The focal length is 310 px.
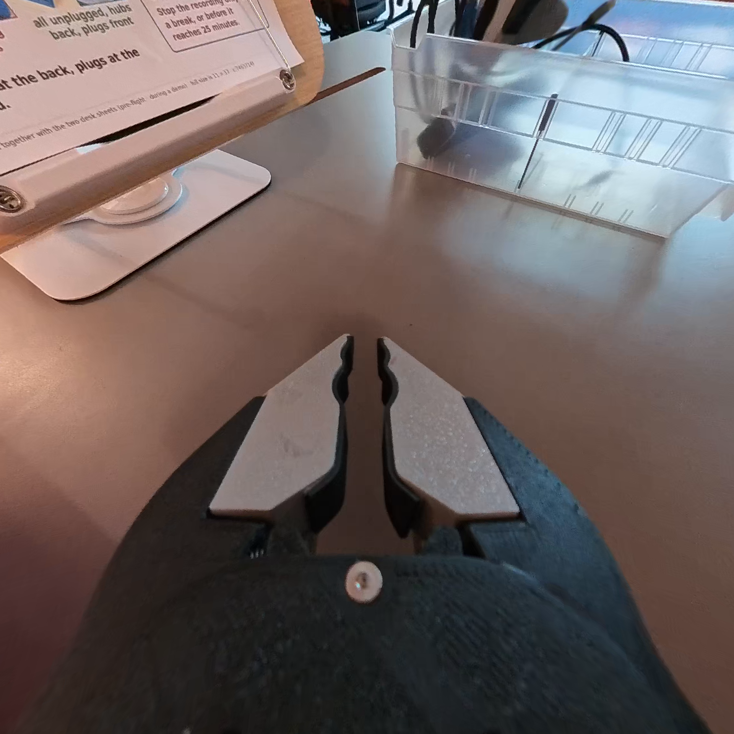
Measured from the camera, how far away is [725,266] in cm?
24.7

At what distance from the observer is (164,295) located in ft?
0.78

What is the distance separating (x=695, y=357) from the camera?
20.2 centimetres

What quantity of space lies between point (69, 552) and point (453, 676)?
194 mm

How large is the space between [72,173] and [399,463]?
21.2 centimetres

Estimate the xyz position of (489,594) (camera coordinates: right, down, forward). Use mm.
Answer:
(19, 36, 49)

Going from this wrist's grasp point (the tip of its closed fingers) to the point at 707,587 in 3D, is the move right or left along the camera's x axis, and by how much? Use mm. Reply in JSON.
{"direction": "right", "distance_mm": 153}

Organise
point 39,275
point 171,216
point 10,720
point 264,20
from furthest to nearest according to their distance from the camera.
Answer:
point 171,216, point 39,275, point 264,20, point 10,720

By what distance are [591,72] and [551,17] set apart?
85 mm

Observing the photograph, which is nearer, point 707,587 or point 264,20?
point 707,587

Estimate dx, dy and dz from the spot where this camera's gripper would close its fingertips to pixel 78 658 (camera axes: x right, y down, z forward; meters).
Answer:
(-0.042, 0.058, -0.107)

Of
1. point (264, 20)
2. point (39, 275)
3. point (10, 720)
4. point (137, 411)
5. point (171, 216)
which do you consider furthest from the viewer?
point (171, 216)

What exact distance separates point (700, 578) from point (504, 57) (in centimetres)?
34.0

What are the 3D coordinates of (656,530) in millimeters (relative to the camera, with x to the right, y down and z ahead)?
(141, 80, 150)

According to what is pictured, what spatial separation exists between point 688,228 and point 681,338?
0.14m

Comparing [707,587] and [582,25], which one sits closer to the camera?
[707,587]

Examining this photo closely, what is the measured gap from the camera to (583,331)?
215 millimetres

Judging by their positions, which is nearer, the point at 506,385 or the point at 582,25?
the point at 506,385

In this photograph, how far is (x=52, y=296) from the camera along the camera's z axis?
23.2 cm

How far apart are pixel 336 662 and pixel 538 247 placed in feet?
0.99

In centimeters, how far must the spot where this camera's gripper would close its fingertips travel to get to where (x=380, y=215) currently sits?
18.7

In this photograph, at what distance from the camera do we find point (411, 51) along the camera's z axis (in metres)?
0.25

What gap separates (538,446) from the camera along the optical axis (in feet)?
0.57

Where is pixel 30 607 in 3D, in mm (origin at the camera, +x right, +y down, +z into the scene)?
(-150, 107, 137)

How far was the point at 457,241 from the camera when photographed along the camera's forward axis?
10.54 inches

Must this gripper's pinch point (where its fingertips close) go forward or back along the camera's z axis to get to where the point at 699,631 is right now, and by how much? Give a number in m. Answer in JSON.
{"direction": "back", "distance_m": 0.022}

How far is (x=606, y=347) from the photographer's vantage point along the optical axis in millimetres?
207
